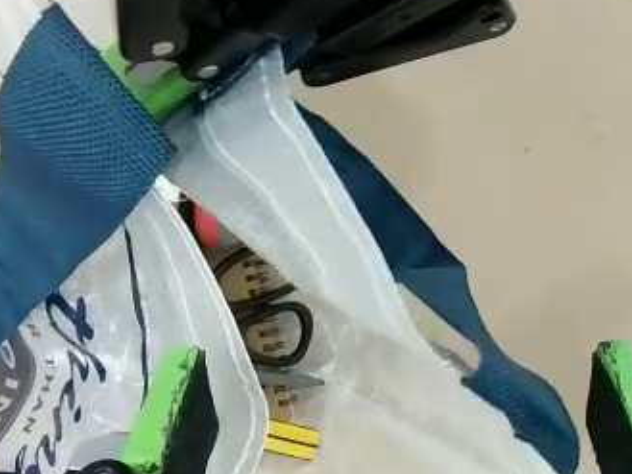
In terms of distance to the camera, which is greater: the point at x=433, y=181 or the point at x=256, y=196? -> the point at x=433, y=181
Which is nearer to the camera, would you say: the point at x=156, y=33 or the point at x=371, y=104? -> the point at x=156, y=33
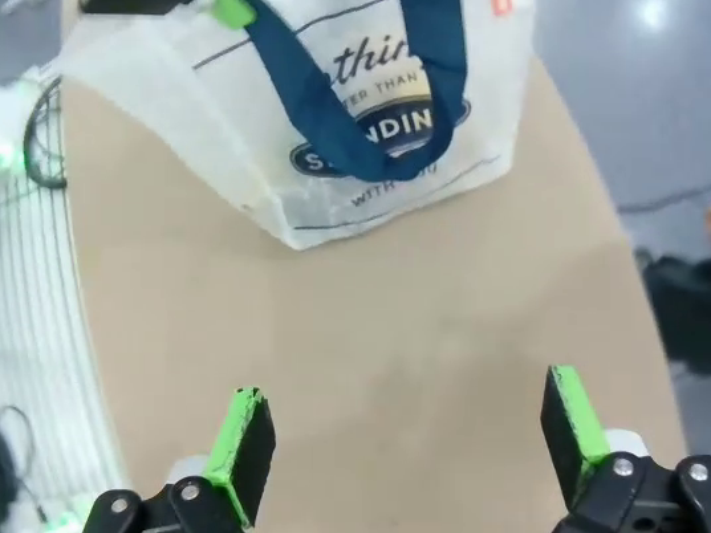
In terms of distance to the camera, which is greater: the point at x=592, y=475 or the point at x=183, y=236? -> the point at x=183, y=236
